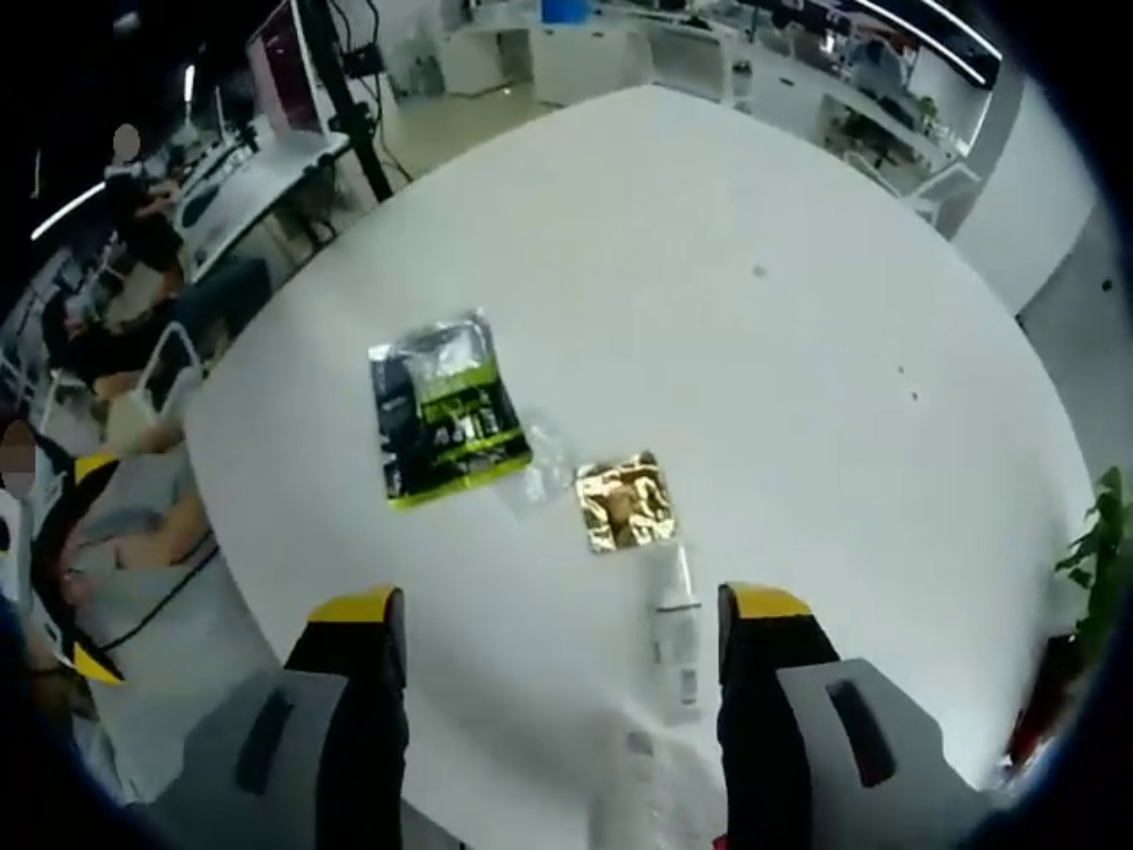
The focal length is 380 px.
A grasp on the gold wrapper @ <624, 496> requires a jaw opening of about 6.3 centimeters.
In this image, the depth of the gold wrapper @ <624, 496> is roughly 25.8 centimeters.
